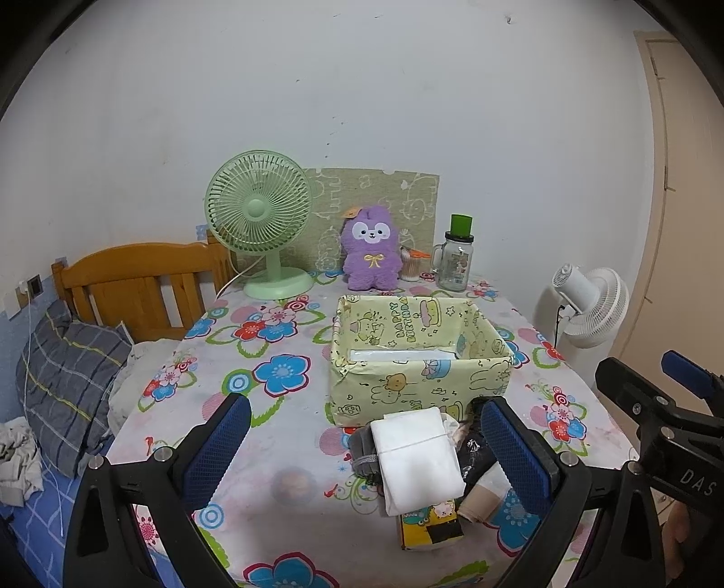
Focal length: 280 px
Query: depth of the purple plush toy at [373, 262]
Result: 63.9 centimetres
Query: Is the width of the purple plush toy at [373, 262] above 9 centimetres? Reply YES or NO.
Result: YES
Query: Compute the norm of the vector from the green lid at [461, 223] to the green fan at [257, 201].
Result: 45.4 centimetres
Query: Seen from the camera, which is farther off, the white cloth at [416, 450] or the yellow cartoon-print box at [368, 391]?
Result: the yellow cartoon-print box
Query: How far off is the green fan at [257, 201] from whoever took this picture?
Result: 45.9 centimetres
